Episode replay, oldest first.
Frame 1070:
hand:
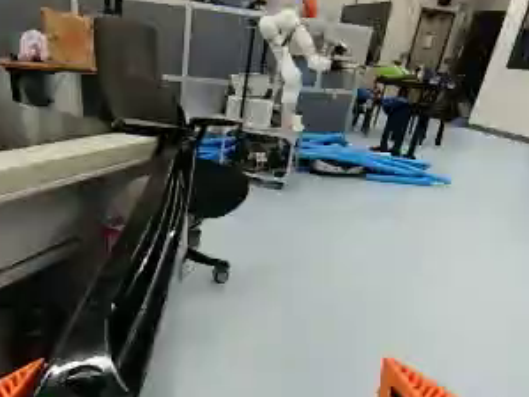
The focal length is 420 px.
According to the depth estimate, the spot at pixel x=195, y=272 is 6.0 ft from the camera.
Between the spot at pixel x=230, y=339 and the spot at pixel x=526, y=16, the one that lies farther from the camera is the spot at pixel x=526, y=16.
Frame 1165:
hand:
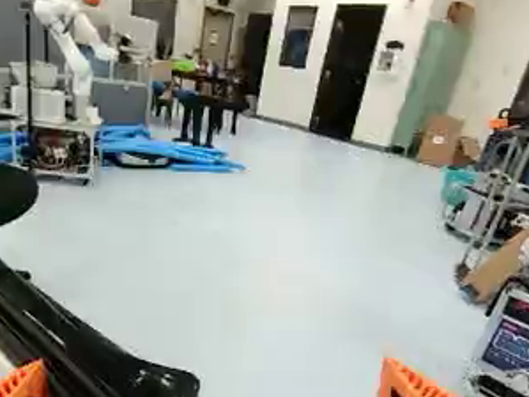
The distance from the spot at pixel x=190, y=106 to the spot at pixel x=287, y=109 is 13.5 ft.
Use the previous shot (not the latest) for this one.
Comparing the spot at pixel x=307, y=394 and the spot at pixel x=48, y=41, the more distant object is the spot at pixel x=48, y=41.
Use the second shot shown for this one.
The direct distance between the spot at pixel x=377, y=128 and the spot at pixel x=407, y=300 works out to 18.2 ft.
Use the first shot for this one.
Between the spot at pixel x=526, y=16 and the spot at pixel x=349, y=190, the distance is 19.3 ft.
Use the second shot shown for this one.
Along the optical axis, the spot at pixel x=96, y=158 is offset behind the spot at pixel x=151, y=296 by 5.6 ft.
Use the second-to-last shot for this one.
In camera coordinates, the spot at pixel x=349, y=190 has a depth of 11.6 ft.
